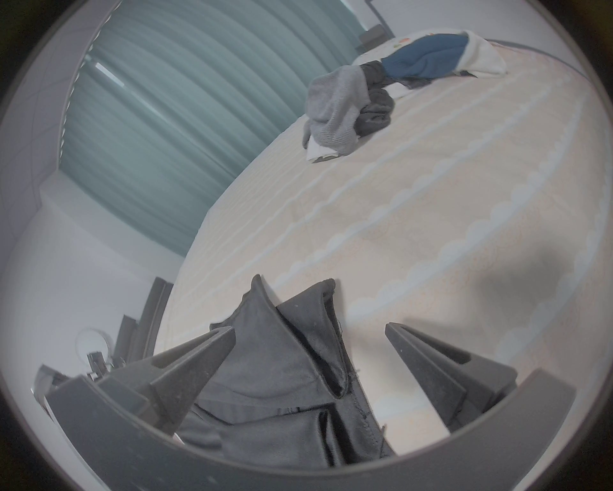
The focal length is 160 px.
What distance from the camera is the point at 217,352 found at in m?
0.069

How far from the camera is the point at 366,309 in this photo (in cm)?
12.6

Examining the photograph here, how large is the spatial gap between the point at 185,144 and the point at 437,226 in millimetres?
1842

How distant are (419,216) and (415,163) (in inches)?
3.12

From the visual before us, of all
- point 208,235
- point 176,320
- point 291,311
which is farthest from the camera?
point 208,235

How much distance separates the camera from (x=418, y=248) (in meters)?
0.120

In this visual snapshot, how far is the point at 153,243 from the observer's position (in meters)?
1.824

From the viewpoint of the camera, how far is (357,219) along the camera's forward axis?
179mm

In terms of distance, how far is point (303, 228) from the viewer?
237 millimetres

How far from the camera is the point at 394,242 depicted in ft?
0.449

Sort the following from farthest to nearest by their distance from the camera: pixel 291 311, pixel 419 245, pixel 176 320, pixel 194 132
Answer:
pixel 194 132 > pixel 176 320 > pixel 291 311 > pixel 419 245

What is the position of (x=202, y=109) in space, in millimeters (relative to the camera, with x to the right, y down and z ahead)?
(-854, -1127, 977)

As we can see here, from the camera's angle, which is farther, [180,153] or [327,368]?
[180,153]

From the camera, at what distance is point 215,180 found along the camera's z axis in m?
1.461

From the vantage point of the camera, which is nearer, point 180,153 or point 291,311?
point 291,311

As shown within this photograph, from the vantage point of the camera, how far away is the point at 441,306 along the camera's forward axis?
90mm

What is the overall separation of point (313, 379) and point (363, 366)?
1.71 inches

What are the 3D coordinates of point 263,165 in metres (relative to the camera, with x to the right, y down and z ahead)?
(-0.196, -0.372, 0.706)

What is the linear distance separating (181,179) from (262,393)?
195.6 cm

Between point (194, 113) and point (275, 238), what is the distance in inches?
62.28

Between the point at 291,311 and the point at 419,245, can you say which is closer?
the point at 419,245

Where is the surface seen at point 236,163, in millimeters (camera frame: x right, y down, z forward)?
(-644, -758, 1367)

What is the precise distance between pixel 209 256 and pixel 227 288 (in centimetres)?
28.4
